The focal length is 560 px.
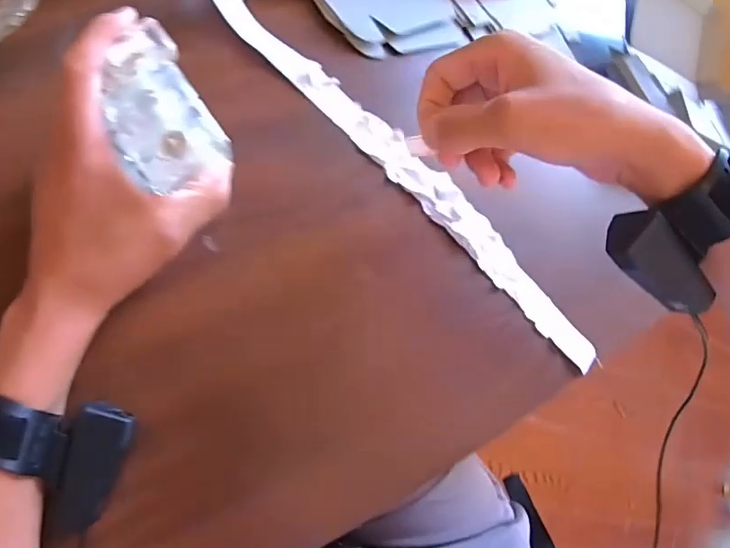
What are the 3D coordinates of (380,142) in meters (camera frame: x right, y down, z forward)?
(0.011, -0.090, 0.372)

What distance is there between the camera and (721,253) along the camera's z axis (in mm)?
254

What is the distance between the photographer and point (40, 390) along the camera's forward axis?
0.241 m

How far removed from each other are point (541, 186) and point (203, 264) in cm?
98.0

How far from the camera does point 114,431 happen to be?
9.94 inches

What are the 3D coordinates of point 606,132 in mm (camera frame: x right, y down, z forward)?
(115, -69, 241)

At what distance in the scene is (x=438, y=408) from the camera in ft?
1.148

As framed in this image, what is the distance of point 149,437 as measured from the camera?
0.295 meters

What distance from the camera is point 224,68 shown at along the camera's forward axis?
1.157 feet

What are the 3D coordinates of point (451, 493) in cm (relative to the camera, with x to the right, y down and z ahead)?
(7.6, 18.6, 44.5)

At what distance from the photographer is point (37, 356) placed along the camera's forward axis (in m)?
0.237

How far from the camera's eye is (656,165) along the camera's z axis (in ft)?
0.791

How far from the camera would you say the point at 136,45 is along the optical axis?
24.1cm
